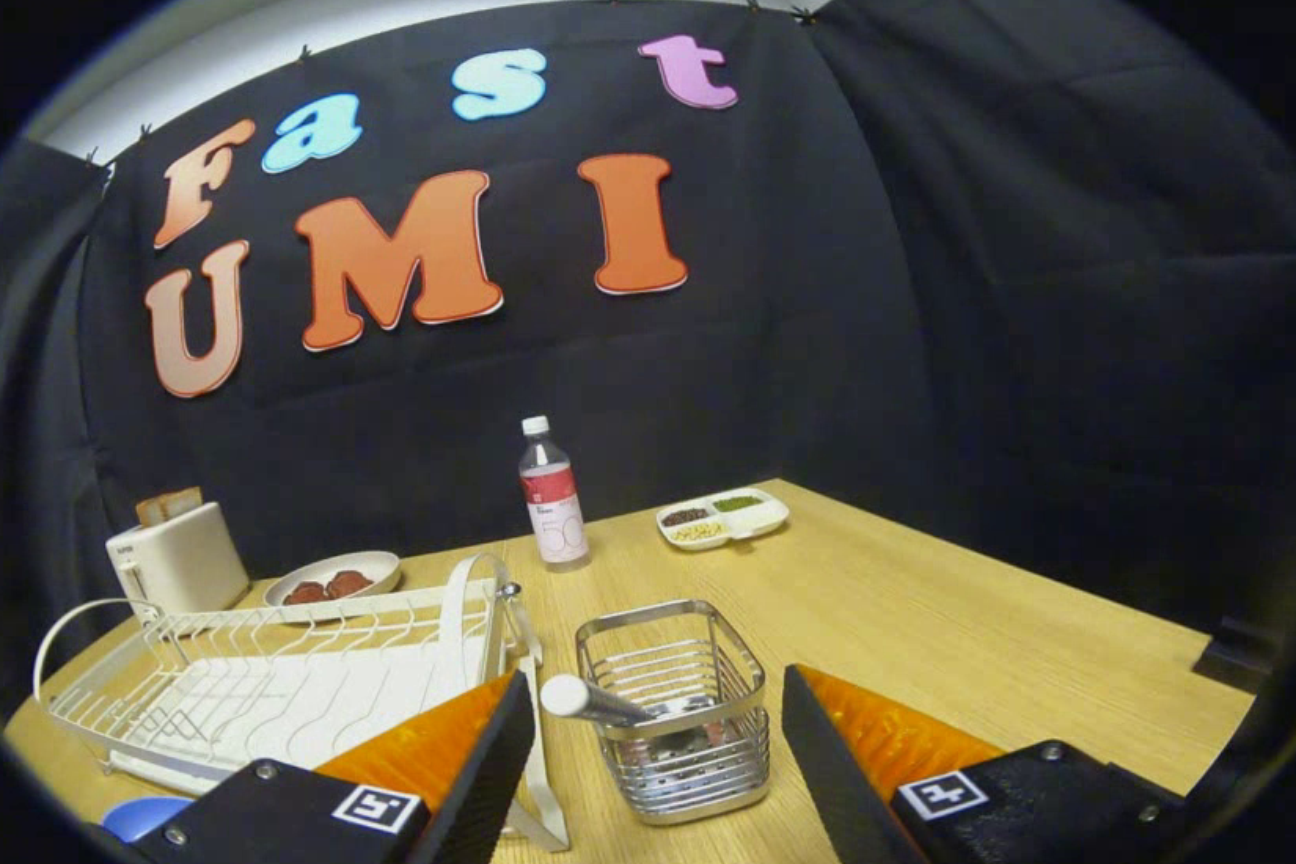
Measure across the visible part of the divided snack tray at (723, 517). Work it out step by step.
Real size ≈ 15.1 cm
Opposite edges: (661, 535), (784, 504)
Apparent size = √((784 - 661)² + (535 - 504)²) = 127 px
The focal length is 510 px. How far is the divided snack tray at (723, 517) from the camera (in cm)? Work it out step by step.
Depth = focal length × real size / apparent size = 510 × 15.1 / 127 = 60.6 cm
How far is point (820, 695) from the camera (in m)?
0.121
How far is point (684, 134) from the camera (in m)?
0.745
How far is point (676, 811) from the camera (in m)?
0.178
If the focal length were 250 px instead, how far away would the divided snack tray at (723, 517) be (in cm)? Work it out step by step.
Depth = focal length × real size / apparent size = 250 × 15.1 / 127 = 29.7 cm
